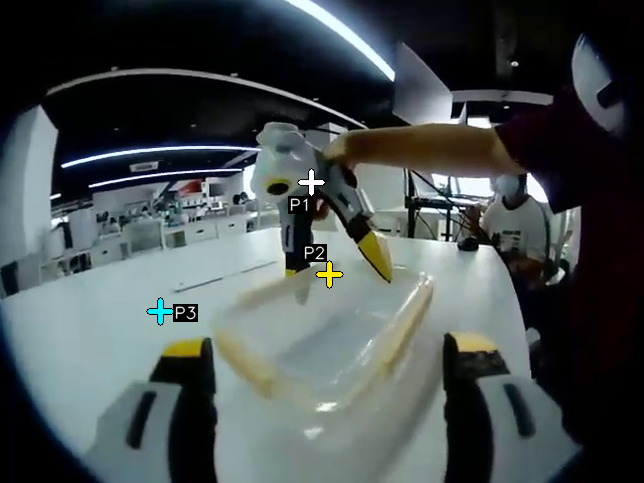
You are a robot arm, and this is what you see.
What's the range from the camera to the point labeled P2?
26.5 centimetres
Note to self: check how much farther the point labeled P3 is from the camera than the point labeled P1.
4.5 centimetres
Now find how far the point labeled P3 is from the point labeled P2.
31.9 centimetres
